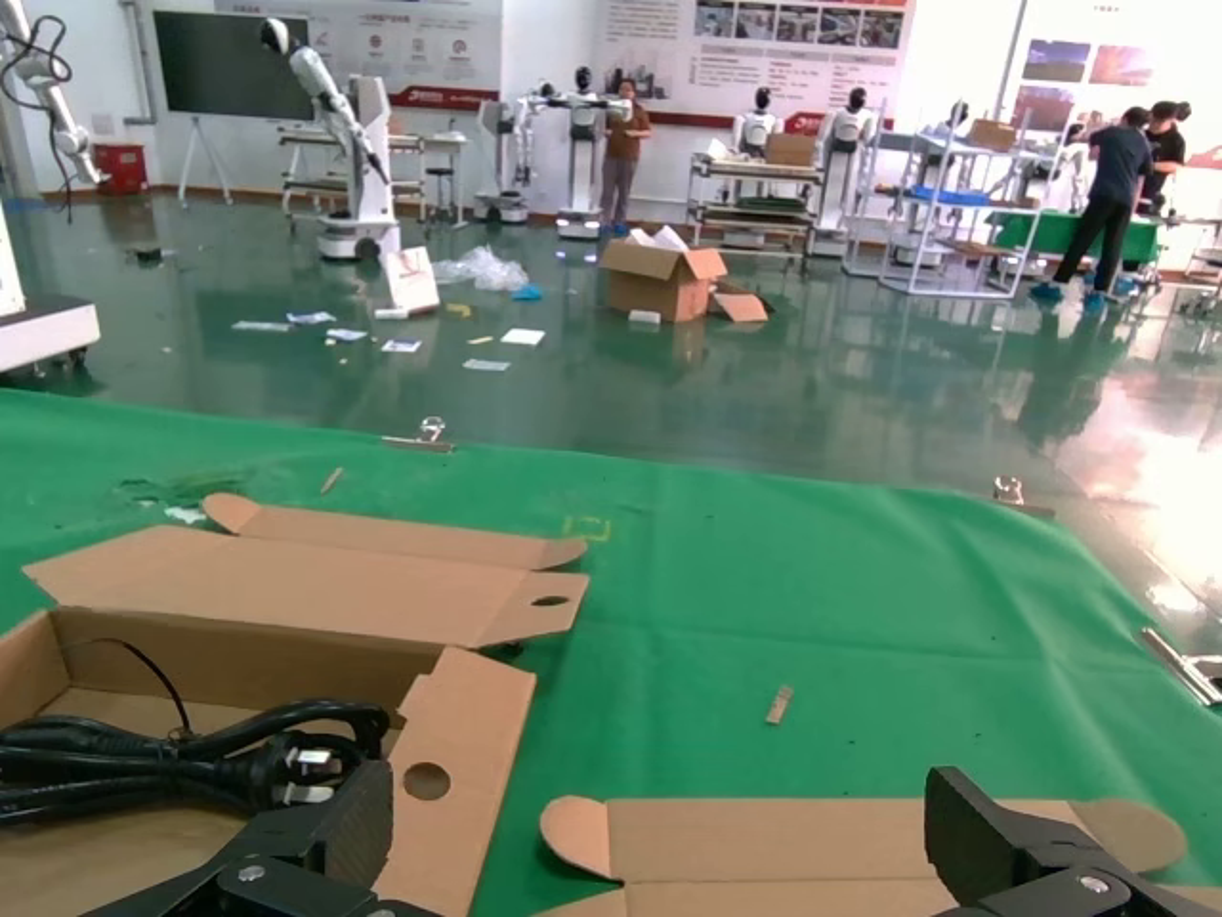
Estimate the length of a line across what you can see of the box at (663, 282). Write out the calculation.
True size ≈ 56.4 cm
Endpoints: (608, 277), (708, 287)
Apparent size = √((708 - 608)² + (287 - 277)²) = 100 px
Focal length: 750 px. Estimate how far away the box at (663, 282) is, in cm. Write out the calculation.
Distance = focal length · true size / apparent size = 750 · 56.4 / 100 = 423.0 cm
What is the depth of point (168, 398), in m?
2.73
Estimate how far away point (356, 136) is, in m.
4.19
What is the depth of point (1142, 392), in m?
3.54
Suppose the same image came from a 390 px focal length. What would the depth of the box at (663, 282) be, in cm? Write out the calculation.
Distance = focal length · true size / apparent size = 390 · 56.4 / 100 = 220.0 cm
